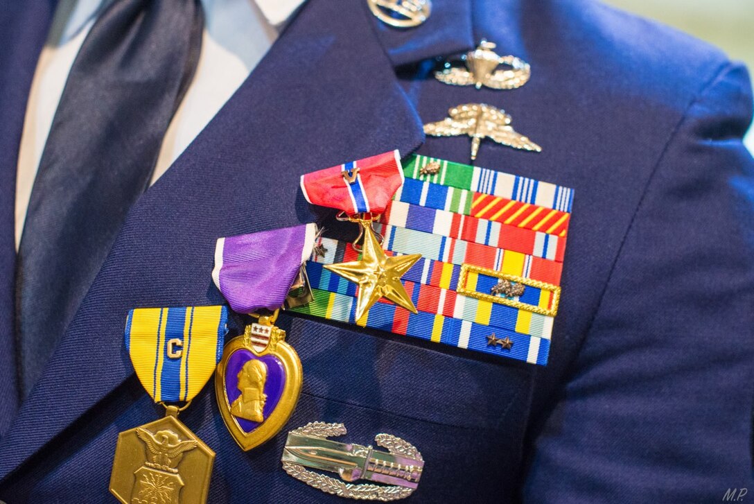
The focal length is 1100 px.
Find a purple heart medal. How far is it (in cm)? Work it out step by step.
Position in the image: (262, 343)
Edges: (253, 447), (266, 232)
Span in pixels = √((266 - 253)² + (447 - 232)²) = 215 px
Physical span ≈ 8.0 cm
Distance from the camera = focal length · physical span / span in pixels = 1100 · 8.0 / 215 = 40.9 cm
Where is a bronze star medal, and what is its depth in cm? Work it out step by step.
Position in the image: (377, 274)
Edges: (358, 221), (412, 313)
Span in pixels = √((412 - 358)² + (313 - 221)²) = 107 px
Physical span ≈ 3.9 cm
Distance from the camera = focal length · physical span / span in pixels = 1100 · 3.9 / 107 = 40.1 cm
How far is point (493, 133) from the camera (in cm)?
43.6
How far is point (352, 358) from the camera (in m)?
0.420
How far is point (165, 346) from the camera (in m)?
0.408
